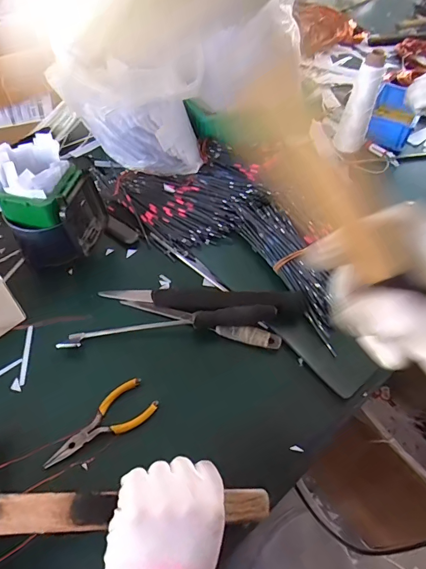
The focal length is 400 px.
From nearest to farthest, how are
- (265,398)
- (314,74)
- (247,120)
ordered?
(265,398) → (247,120) → (314,74)

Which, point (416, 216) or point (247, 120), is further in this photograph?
point (247, 120)

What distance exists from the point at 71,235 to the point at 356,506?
36.89 inches

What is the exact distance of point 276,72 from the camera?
25.73 inches

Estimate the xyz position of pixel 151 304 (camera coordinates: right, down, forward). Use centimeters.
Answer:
(-8.2, 2.7, 53.3)

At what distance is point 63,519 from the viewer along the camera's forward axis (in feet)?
1.029

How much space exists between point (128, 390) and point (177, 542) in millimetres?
189

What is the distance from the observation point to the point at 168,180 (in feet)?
2.153

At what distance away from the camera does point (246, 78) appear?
66.8 cm

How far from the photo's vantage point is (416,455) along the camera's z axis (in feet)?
2.384

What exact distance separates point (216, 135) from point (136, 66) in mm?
202

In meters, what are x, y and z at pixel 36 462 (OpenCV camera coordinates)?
(-0.186, 0.187, 0.423)

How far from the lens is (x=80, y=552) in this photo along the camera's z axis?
389 millimetres

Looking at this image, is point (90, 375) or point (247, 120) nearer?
point (90, 375)

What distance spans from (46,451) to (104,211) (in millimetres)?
326

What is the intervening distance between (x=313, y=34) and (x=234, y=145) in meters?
0.617

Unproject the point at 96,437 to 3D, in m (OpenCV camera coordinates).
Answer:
(-0.123, 0.162, 0.423)

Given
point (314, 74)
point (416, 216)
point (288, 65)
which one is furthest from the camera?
point (314, 74)

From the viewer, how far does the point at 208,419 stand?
1.487 feet

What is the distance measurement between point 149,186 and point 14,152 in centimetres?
20.6

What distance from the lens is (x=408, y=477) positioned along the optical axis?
2.434ft

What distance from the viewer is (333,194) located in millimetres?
705

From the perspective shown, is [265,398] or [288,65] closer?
[265,398]
